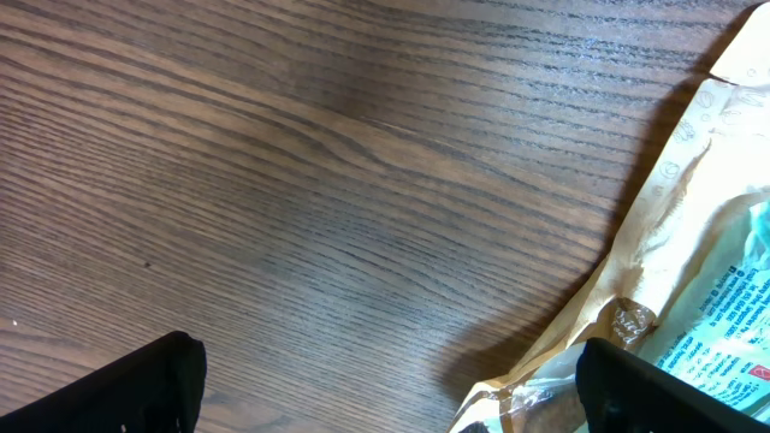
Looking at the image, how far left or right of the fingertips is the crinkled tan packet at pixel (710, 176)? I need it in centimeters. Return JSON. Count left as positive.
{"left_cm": -12}
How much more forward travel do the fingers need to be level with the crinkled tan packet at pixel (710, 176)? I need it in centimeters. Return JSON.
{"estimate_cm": 6}
